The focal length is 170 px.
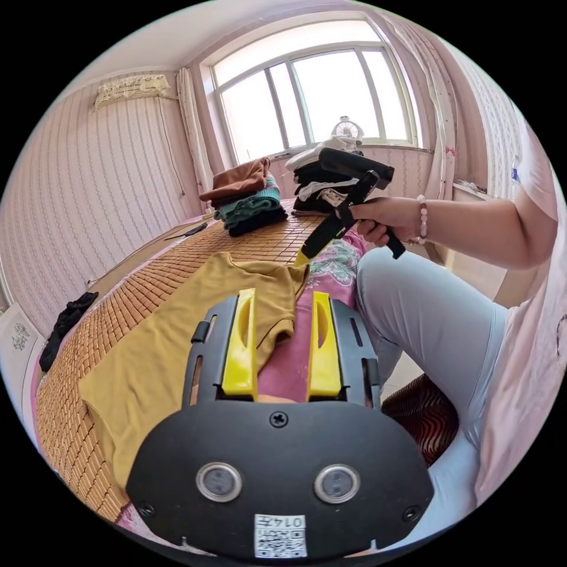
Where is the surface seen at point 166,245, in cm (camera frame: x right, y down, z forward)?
(-88.5, -32.8, 103.5)

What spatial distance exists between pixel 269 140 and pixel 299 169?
1.750m

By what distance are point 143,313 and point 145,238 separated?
1.944 metres

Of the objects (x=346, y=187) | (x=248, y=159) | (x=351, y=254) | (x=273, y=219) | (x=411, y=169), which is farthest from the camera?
(x=248, y=159)

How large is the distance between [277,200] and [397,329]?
0.627 metres

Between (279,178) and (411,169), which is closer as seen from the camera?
(411,169)

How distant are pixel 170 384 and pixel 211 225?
115.9 centimetres

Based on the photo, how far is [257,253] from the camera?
0.496 meters

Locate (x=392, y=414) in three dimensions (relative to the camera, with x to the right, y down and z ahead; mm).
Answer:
(371, 430, 399)

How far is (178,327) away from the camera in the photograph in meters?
0.293

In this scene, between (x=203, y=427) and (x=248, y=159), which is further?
(x=248, y=159)

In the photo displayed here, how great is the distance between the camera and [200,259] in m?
0.585

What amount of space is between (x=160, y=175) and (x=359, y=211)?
257.5 centimetres

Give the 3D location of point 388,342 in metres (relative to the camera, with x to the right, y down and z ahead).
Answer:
(0.259, 0.133, 0.355)

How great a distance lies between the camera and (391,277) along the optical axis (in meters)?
0.304

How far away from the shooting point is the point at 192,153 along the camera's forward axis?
5.500ft

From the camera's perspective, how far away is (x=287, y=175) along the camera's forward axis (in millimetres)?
1654

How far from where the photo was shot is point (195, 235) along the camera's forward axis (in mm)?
965

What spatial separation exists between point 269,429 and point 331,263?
0.380 metres

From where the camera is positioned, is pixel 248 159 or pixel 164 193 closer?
pixel 164 193

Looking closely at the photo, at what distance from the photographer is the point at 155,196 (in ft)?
5.062

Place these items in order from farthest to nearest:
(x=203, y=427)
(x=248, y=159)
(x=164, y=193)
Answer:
(x=248, y=159)
(x=164, y=193)
(x=203, y=427)

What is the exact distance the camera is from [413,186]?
1156 mm
